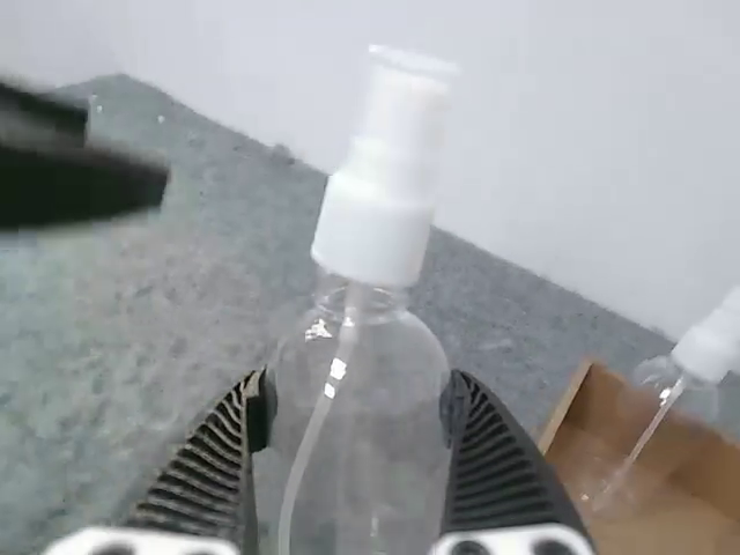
Am I right that the low brown wall near column 578, row 417 is closer to the camera than the bottle near column 364, row 383, or not? Write 1 for yes and 0 for no. 0
Does pixel column 349, row 380 sit beyond the 6 cm mark from the camera? Write 1 for yes and 0 for no. 1
If I'm looking through this camera, how far away is pixel column 599, row 78? 39 cm
Report the depth value at pixel column 327, row 111. 54 cm
Determine whether pixel column 587, row 237 is positioned at a distance of less than 30 cm from the camera. Write 1 for yes and 0 for no. 0
Depth ordering question: pixel column 364, row 235 in front of pixel column 197, row 26 relative to the camera? Write 1 for yes and 0 for no. 1
How far into the scene is pixel column 518, row 66, counting from the camera? 42 cm
